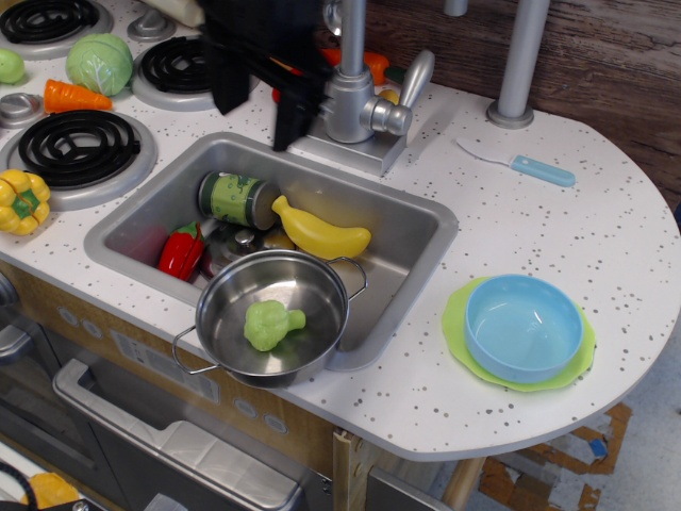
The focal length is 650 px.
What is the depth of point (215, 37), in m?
0.387
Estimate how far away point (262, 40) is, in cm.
36.0
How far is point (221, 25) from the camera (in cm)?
39.0
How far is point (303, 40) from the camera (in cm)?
37.3
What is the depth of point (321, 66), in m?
0.361
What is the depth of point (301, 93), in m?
0.366
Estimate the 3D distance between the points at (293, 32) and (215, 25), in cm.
5.5
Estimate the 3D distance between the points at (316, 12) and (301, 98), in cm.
5.2
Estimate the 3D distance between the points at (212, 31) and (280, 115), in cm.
6.8
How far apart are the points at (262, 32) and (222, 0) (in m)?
0.051
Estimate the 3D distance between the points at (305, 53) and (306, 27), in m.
0.020
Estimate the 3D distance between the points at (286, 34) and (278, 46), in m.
0.008
